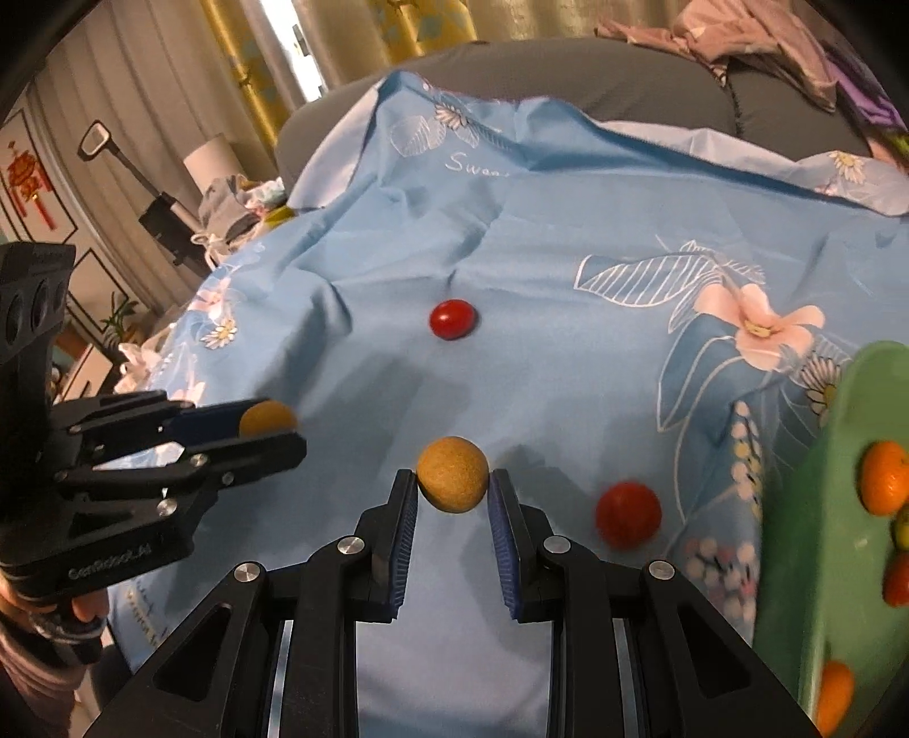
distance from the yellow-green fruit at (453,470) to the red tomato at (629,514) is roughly seven centimetres
